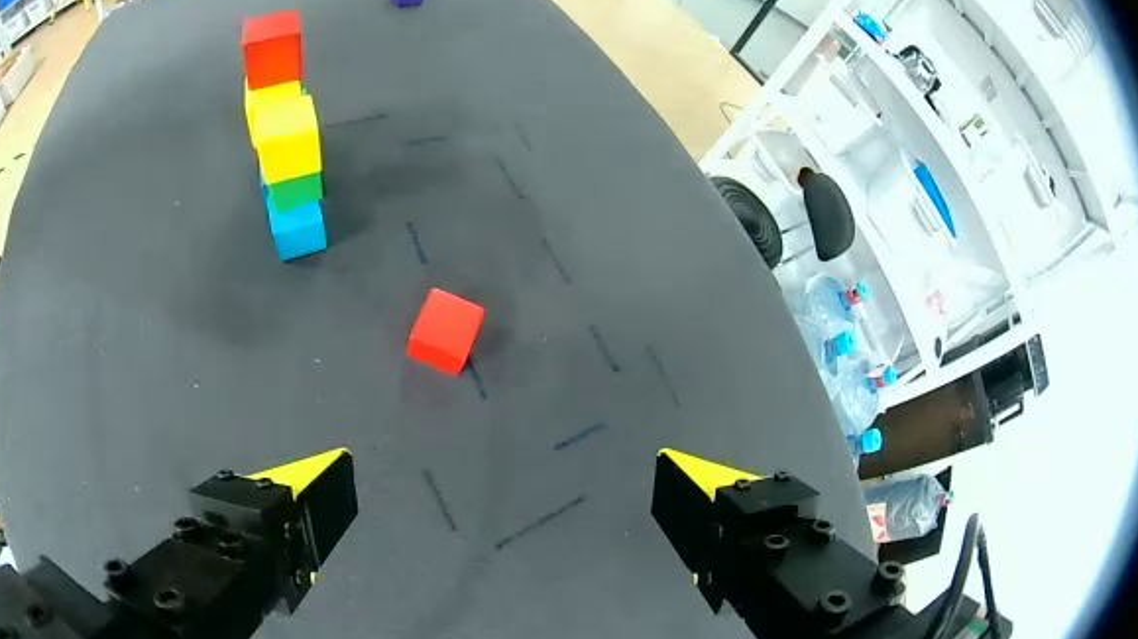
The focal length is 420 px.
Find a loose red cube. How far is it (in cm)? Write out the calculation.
Location: (445, 333)
Endpoints: (415, 319), (475, 344)
Size in pixels = sqrt((475 - 415)^2 + (344 - 319)^2) = 65 px
True size: about 3.2 cm
Depth = focal length * true size / size in pixels = 420 * 3.2 / 65 = 20.7 cm
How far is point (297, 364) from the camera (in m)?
0.20
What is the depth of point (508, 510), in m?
0.20
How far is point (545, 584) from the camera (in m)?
0.19
